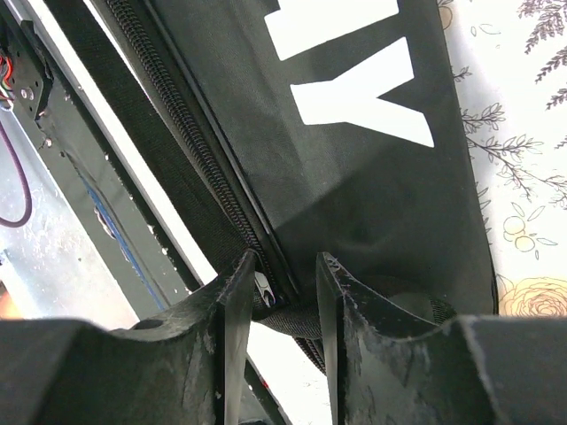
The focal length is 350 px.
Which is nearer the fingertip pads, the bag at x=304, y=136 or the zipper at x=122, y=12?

The bag.

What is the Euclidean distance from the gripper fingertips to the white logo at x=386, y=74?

About 4.0 inches.

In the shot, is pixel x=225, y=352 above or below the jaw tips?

Below.

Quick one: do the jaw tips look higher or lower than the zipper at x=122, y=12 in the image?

Lower.

